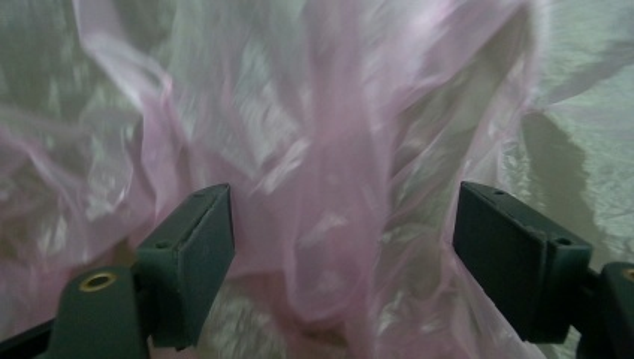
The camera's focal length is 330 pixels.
The z-distance from the camera to the point at (542, 328) is 7.1 cm.
The vector from the point at (542, 328) to the point at (567, 320) has a length of 0.6 cm.
Relative to the camera, the point at (567, 320) sits at a depth of 7.0 cm.
The z-distance from the camera to the point at (166, 319) is 6.5 cm.
